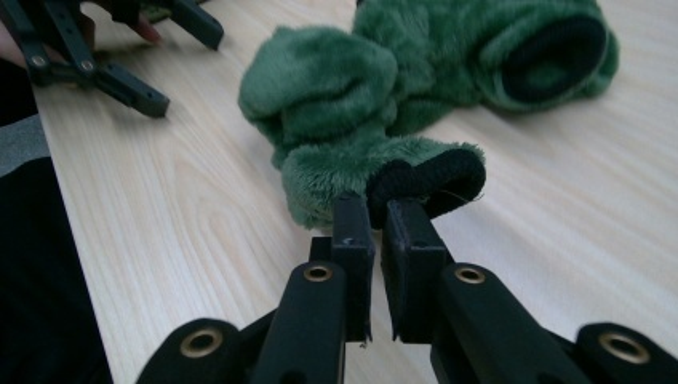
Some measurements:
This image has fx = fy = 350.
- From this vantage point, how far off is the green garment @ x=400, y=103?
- 20.0 cm
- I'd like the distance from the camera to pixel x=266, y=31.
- 29.8 cm
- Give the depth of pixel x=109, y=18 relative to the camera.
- 35.1 cm
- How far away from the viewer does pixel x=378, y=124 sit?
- 17.7 cm
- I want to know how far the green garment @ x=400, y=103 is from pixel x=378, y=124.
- 3.2 cm
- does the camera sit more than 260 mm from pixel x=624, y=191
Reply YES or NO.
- NO
